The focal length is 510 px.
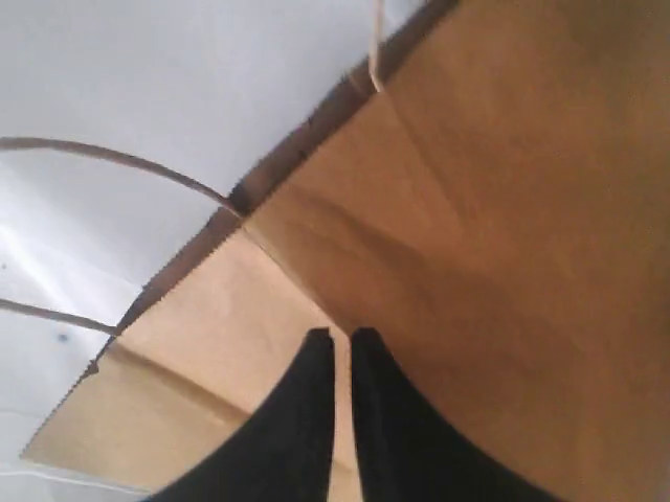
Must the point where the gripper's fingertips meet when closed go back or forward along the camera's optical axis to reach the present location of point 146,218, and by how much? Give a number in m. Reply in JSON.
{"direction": "forward", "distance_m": 0.427}

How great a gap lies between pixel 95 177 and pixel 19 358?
0.193m

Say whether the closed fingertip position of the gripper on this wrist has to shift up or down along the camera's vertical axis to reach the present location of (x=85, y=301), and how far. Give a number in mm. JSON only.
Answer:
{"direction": "down", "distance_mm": 45}

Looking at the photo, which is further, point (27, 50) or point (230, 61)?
point (230, 61)

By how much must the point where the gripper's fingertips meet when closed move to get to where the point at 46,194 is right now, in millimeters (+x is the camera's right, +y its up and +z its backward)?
(-267, 63, -361)

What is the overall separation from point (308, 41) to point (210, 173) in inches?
7.14

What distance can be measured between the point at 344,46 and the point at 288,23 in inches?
2.61

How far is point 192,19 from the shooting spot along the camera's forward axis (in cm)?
54.9

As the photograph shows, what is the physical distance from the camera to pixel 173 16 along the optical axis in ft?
1.763

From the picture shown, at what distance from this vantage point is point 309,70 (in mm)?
587

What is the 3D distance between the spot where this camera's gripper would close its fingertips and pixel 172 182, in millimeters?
477

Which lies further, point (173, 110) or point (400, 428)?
point (173, 110)

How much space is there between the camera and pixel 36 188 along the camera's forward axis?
1.557ft

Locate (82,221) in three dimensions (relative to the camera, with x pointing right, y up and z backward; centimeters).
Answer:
(-24.6, 0.7, -50.8)

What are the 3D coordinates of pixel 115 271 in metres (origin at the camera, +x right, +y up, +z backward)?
(-0.230, -0.046, -0.546)

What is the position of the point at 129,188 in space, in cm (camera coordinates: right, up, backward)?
(-20.8, 4.0, -52.8)

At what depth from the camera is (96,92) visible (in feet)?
1.626

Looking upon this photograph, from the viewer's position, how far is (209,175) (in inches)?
23.06

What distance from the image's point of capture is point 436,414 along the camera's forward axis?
0.263 feet

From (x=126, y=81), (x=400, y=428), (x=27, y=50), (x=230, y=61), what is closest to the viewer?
(x=400, y=428)

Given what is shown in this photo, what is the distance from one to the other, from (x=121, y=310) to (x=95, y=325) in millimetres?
29

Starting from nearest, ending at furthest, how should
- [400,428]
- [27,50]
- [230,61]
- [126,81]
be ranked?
[400,428]
[27,50]
[126,81]
[230,61]

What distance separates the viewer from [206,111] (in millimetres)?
575

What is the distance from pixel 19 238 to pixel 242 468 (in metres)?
0.498

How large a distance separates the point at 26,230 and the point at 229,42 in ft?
0.921

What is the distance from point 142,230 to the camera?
21.65 inches

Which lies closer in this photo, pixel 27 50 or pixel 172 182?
pixel 27 50
